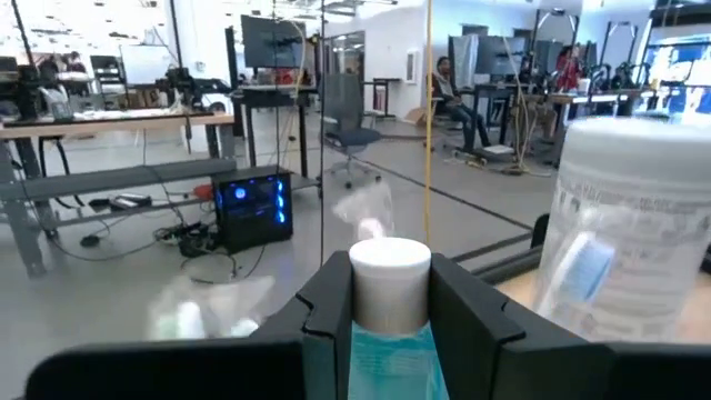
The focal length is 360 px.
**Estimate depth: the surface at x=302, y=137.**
327.8 centimetres

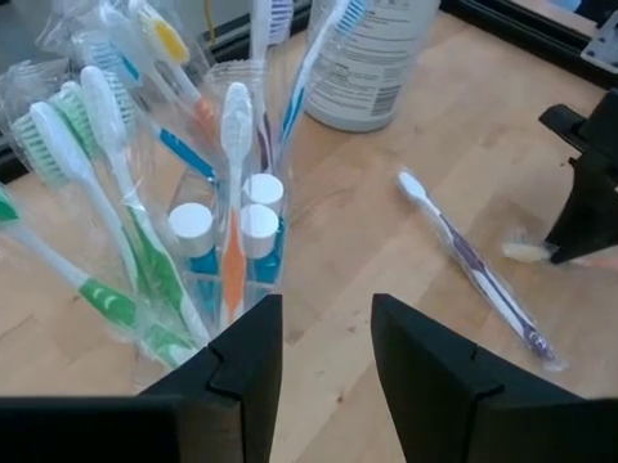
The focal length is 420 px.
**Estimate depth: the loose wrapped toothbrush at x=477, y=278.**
32.8 centimetres

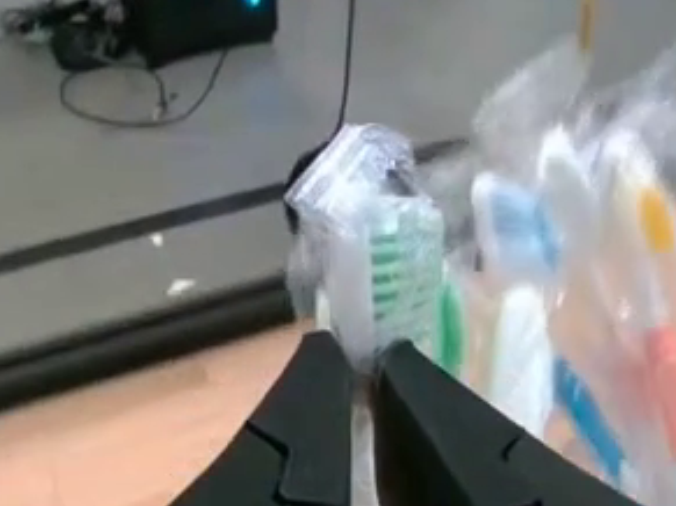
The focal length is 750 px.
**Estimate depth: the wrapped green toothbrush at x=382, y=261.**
10.3 centimetres

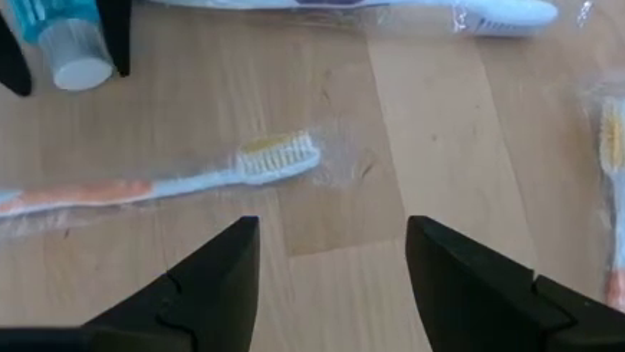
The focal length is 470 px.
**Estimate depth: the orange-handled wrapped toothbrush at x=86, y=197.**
17.6 centimetres

